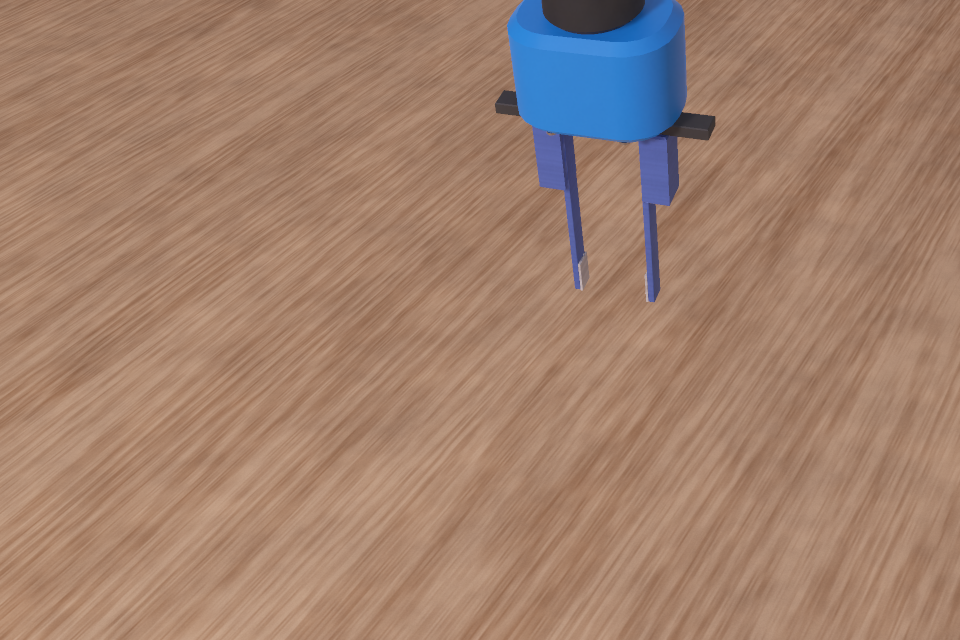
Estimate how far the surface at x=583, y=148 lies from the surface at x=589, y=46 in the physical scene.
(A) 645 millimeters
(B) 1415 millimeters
(A) 645 millimeters

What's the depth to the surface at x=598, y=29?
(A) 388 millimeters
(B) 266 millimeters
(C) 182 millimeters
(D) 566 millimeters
(D) 566 millimeters

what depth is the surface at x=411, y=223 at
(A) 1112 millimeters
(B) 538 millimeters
(A) 1112 millimeters

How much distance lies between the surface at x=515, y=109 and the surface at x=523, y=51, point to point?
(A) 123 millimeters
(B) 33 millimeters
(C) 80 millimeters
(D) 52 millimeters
(D) 52 millimeters

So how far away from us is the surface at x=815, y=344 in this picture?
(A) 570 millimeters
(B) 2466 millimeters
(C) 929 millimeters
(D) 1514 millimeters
(C) 929 millimeters

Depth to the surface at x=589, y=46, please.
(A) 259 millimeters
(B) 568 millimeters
(B) 568 millimeters

